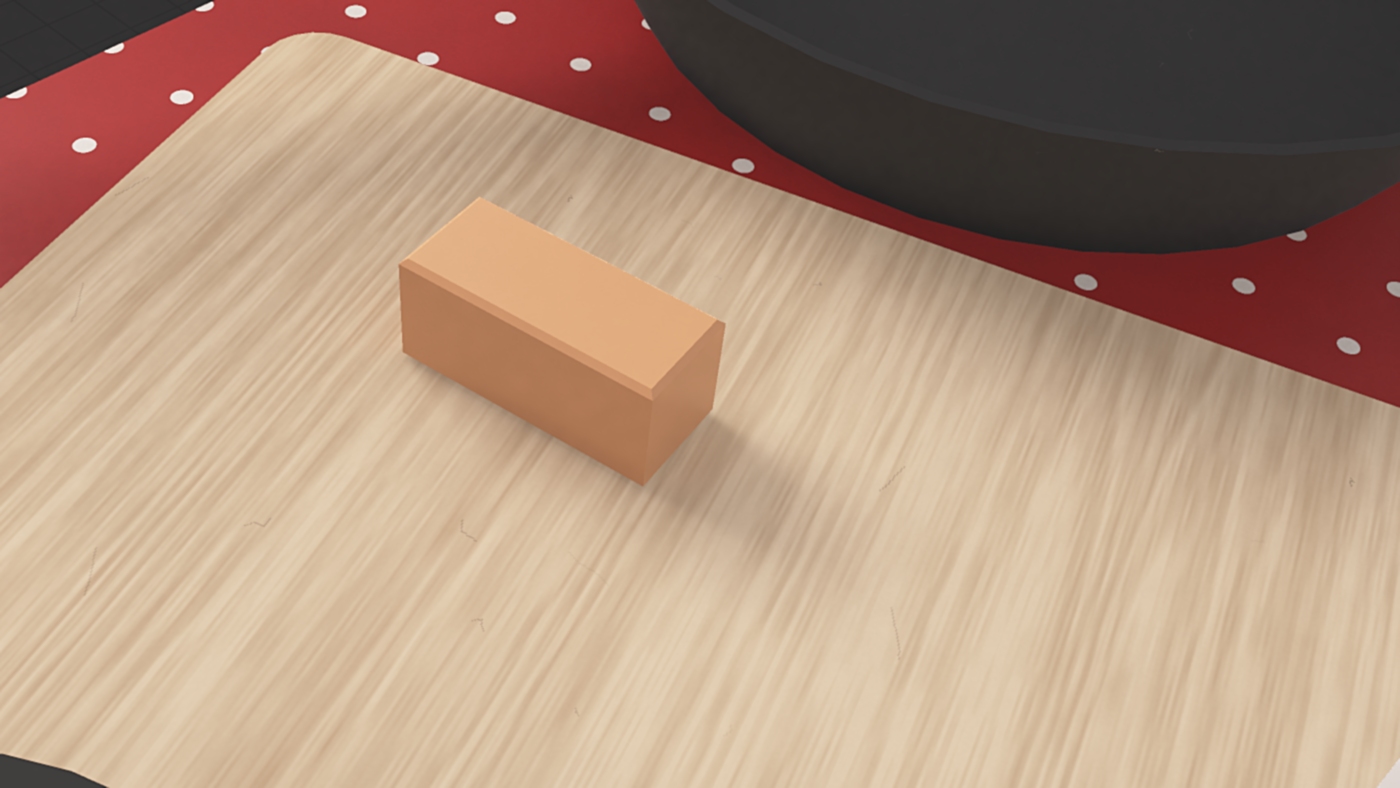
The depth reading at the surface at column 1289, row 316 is 32.5 centimetres.
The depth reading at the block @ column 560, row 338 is 26.7 centimetres.
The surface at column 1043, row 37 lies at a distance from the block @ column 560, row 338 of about 16.4 centimetres.
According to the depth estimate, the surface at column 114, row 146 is 32.5 centimetres from the camera.
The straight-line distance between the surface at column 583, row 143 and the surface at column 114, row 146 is 9.2 centimetres.
